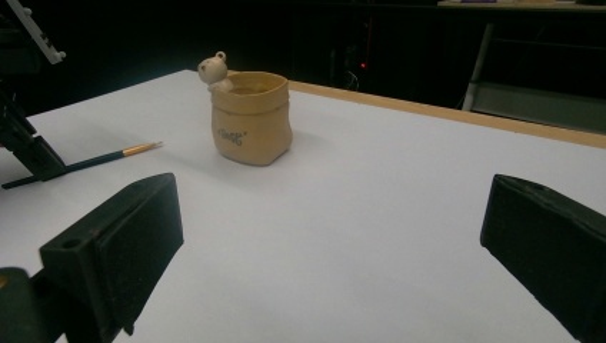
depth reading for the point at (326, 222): 24.6 cm
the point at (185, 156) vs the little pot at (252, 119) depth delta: 5.4 cm
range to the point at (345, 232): 23.5 cm
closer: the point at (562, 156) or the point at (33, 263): the point at (33, 263)
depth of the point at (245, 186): 29.2 cm
